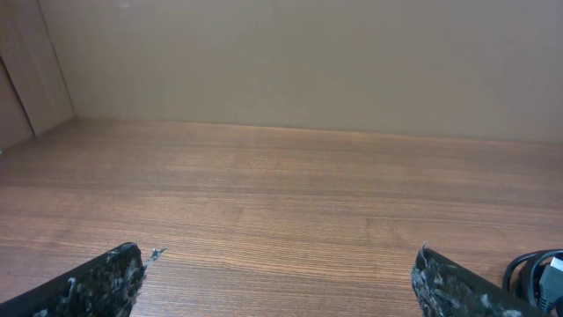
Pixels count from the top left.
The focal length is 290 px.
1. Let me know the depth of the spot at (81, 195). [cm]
40.0 cm
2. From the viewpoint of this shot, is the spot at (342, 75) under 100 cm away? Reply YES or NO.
YES
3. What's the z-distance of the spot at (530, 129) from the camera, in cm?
57.7 cm
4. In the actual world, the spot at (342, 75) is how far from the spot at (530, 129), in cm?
40.3 cm
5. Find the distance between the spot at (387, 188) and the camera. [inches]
17.1 in
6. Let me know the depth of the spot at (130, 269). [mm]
88 mm
